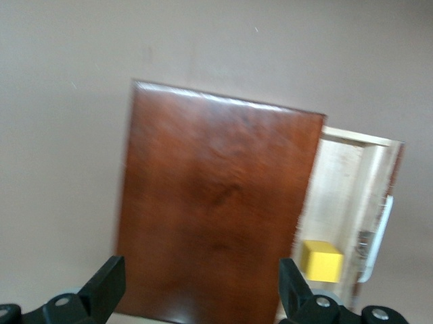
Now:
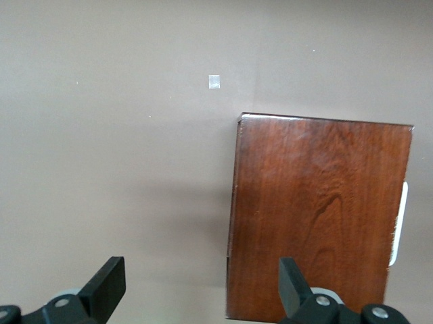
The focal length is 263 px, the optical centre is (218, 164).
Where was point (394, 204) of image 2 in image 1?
[299, 203]
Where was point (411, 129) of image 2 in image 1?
[323, 119]
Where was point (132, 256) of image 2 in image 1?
[47, 235]
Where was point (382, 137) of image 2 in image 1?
[291, 125]
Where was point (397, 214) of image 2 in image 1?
[301, 213]
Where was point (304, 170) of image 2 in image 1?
[200, 154]
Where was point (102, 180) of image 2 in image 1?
[18, 150]
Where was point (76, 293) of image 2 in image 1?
on the gripper
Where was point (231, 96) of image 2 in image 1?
[164, 71]
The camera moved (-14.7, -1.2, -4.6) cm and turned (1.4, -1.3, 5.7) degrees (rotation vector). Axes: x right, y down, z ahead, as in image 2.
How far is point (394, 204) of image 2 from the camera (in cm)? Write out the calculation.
In image 1: (299, 203)
Lens distortion: small
Without the rotation = (299, 203) rotated by (-1.4, 1.3, -5.7) degrees = (310, 201)
Shift in x = 310 - 394 = -84 px
Pixels from centre = 310 - 218 = 92 px
Depth = (focal length · move right - pixels from centre · move ahead) / shift = (263 · (-14.7) - 92 · (-4.6)) / (-84) = (-3866.1 - (-423.2)) / (-84) = -3442.9 / (-84) = 41.0 cm
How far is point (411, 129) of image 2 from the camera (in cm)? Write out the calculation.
In image 1: (323, 119)
Lens distortion: small
Without the rotation = (323, 119) rotated by (-1.4, 1.3, -5.7) degrees = (325, 115)
Shift in x = 325 - 411 = -86 px
Pixels from centre = 325 - 218 = 107 px
Depth = (focal length · move right - pixels from centre · move ahead) / shift = (263 · (-14.7) - 107 · (-4.6)) / (-86) = (-3866.1 - (-492.2)) / (-86) = -3373.9 / (-86) = 39.2 cm
